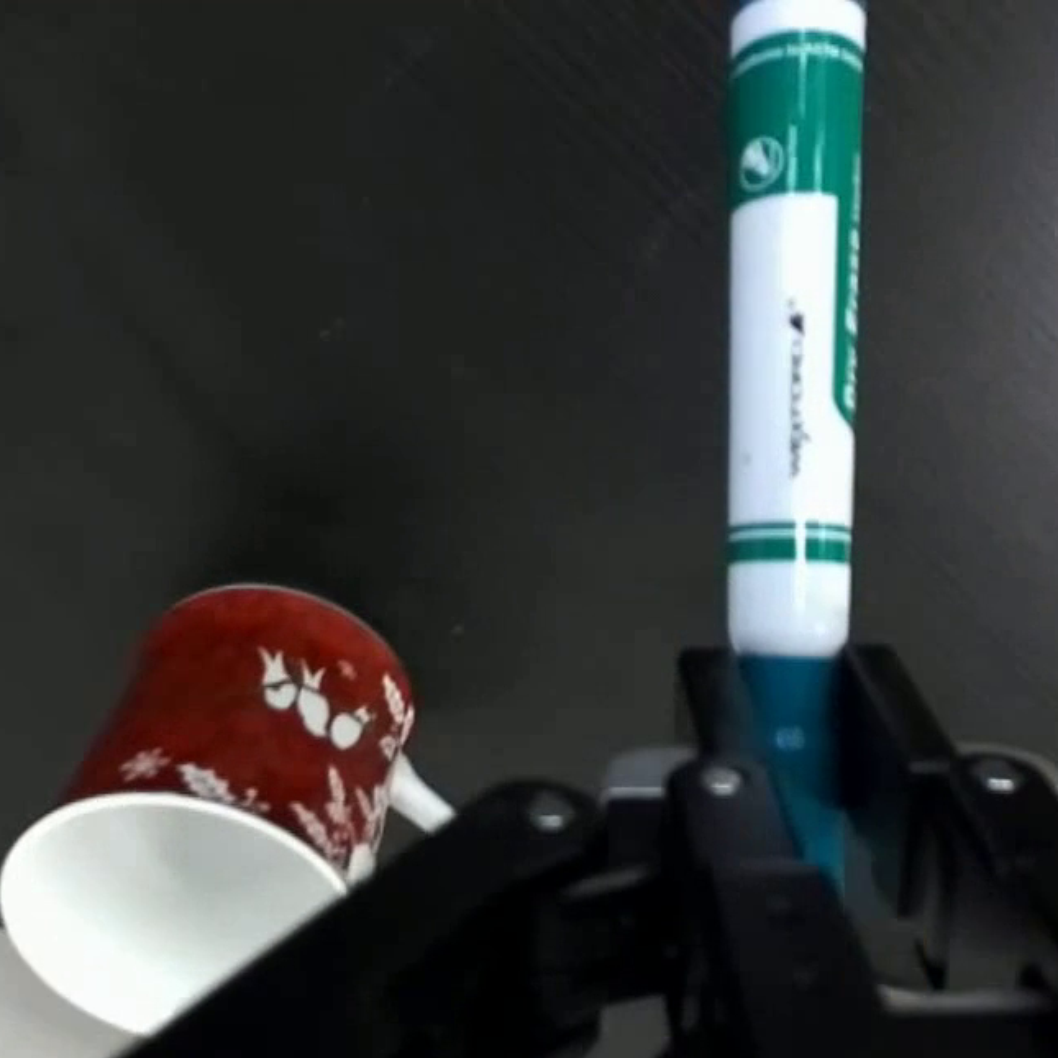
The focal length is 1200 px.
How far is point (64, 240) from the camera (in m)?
0.30
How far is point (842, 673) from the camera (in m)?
0.16
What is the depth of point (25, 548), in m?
0.35
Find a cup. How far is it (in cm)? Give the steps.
Location: (238, 855)
Opposite edges: (8, 933), (393, 651)
Size in pixels = √((393 − 8)² + (933 − 651)²) = 477 px
Real size ≈ 12.6 cm
Distance = focal length × real size ÷ size in pixels = 1200 × 12.6 ÷ 477 = 31.7 cm
